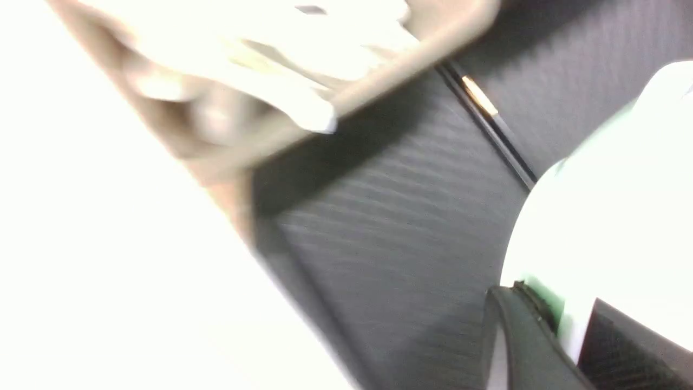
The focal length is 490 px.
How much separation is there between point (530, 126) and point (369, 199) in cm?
13.7

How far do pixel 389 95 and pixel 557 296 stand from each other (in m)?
0.29

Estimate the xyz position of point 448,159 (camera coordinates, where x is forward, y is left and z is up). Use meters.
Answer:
(0.367, -0.075, 0.031)

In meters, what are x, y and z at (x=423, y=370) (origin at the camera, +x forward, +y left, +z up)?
(0.336, -0.052, -0.116)

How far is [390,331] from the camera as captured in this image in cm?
34.1

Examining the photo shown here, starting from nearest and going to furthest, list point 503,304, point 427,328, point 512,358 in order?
point 512,358 < point 503,304 < point 427,328

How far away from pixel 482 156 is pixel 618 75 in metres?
0.13

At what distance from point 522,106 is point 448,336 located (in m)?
0.18

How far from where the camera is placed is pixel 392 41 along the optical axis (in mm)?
298

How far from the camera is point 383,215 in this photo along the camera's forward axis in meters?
0.36

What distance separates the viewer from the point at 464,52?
1.255 feet

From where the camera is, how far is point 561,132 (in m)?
0.38

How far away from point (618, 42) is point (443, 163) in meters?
0.18

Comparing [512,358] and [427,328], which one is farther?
[427,328]

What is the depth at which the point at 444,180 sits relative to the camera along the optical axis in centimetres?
36.4

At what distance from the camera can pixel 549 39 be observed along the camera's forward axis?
0.39 meters

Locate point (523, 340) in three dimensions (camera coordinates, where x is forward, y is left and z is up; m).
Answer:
(0.092, -0.033, -0.026)

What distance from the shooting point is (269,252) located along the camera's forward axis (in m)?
0.35

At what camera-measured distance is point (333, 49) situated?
29.0 cm

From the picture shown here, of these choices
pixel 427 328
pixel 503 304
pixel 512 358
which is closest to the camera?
pixel 512 358

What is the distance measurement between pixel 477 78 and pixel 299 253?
0.19m

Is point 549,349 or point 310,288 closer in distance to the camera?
point 549,349

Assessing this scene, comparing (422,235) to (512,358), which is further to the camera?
(422,235)
